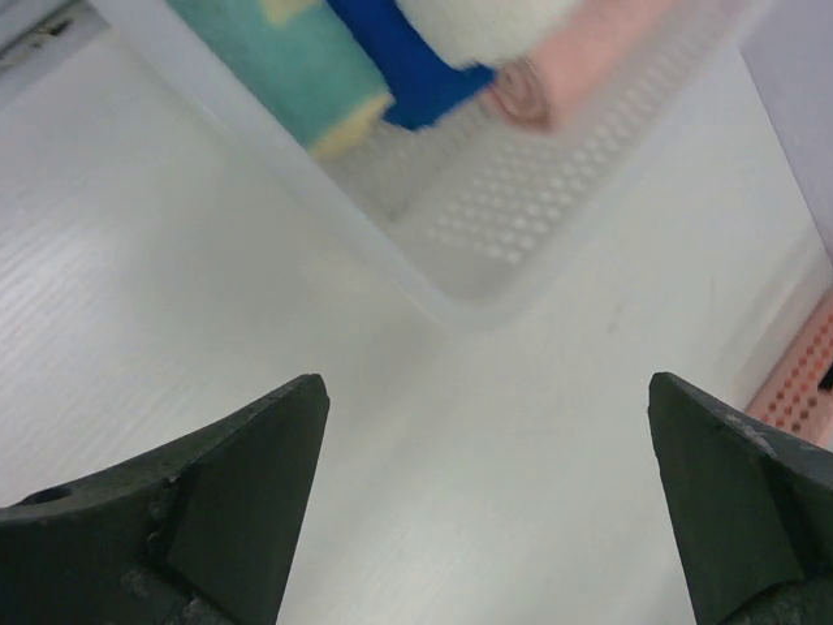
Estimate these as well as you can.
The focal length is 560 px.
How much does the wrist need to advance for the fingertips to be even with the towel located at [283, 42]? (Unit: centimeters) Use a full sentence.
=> The gripper's remaining advance to be level with the towel located at [283, 42] is 14.2 cm.
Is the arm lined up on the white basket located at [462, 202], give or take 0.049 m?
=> Nope.
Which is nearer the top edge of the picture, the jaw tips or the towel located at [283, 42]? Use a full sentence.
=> The towel located at [283, 42] is nearer the top of the picture than the jaw tips.
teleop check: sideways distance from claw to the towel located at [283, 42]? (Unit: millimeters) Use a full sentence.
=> The left-right offset of the towel located at [283, 42] with respect to the end effector is 80 mm left.
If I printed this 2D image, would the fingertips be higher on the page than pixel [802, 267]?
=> Nope.
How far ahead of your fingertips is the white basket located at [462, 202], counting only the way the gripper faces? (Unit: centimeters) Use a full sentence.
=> The gripper's remaining advance to be level with the white basket located at [462, 202] is 17.7 cm.
